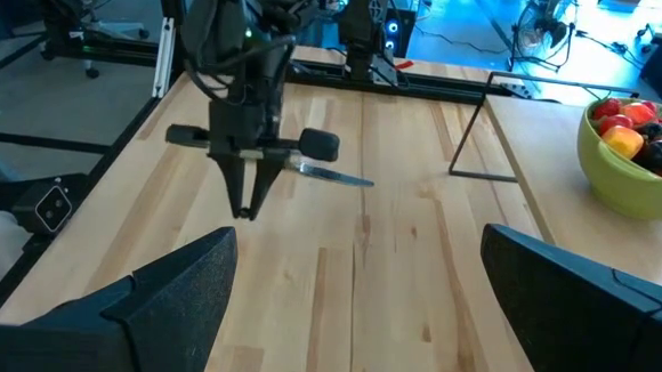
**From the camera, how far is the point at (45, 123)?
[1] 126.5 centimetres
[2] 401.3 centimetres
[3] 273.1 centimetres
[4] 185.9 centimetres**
[4] 185.9 centimetres

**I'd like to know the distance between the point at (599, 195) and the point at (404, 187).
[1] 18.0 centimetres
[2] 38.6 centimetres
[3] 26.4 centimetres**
[3] 26.4 centimetres

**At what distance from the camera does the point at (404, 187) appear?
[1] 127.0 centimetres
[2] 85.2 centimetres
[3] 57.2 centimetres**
[3] 57.2 centimetres

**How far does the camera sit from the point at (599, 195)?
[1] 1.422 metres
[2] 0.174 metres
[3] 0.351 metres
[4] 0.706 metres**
[3] 0.351 metres

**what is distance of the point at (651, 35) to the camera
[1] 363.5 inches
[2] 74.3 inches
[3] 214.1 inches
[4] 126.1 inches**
[4] 126.1 inches

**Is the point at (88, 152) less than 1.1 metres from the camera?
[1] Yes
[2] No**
[2] No

